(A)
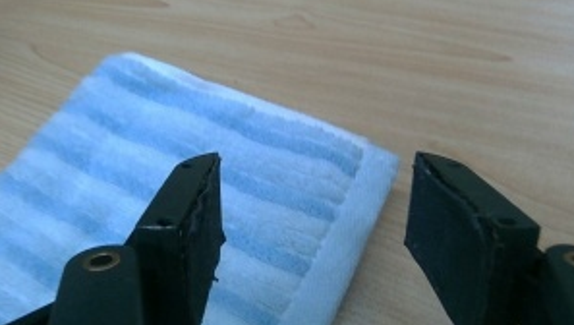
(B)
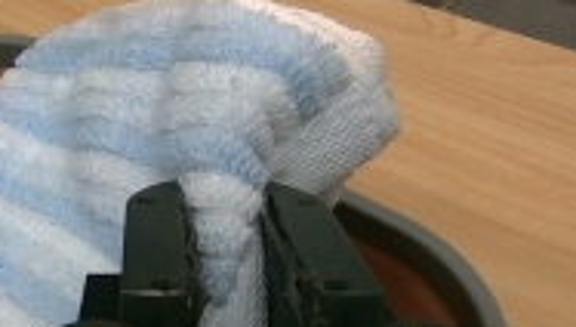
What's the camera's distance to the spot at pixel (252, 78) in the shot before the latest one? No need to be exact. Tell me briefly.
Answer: About 19 centimetres.
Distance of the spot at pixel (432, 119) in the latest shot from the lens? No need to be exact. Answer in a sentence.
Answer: It's 32 centimetres away.
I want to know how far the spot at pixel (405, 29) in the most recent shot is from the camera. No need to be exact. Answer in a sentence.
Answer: That's 37 centimetres.
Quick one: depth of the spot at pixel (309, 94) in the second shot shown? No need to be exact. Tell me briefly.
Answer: Roughly 13 centimetres.
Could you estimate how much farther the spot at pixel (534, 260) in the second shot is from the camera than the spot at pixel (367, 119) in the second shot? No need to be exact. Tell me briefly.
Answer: 14 centimetres more distance.
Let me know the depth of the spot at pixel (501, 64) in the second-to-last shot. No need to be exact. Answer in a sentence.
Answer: Its depth is about 18 centimetres.
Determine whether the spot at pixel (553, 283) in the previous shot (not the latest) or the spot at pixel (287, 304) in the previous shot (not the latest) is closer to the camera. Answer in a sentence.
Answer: It's the spot at pixel (553, 283) in the previous shot (not the latest).
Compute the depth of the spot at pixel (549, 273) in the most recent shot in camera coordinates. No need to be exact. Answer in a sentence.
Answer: It's roughly 26 centimetres from the lens.
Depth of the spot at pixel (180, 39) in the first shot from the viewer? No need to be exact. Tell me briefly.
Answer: Roughly 21 centimetres.
